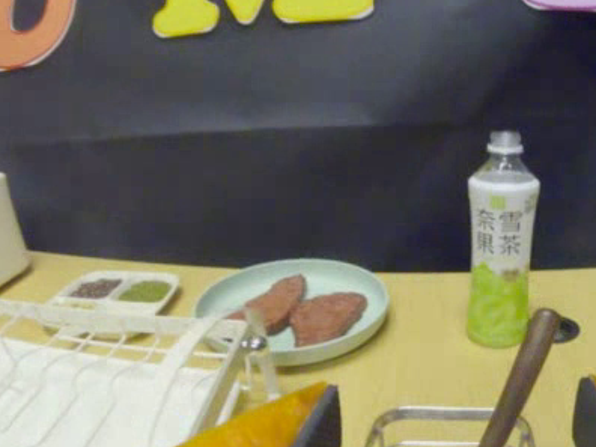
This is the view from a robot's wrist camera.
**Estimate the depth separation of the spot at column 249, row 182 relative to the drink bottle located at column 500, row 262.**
34.9cm

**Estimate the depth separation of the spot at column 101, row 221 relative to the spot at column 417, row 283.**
24.3cm

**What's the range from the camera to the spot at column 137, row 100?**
73.1cm

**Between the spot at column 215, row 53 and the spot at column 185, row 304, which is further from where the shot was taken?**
The spot at column 215, row 53

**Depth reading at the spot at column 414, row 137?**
64.5cm

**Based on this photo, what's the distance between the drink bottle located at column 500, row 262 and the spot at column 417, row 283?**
20.1cm

